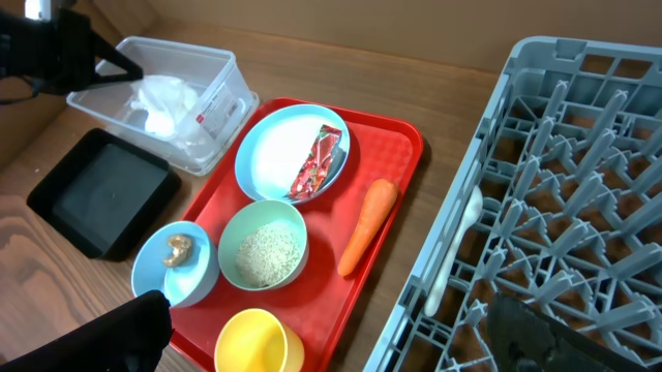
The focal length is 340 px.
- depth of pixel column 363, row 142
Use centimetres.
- 50 centimetres
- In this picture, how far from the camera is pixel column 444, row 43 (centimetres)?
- 51 centimetres
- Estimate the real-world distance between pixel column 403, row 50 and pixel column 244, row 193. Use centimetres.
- 35 centimetres
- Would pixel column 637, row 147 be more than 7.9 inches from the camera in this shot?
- yes
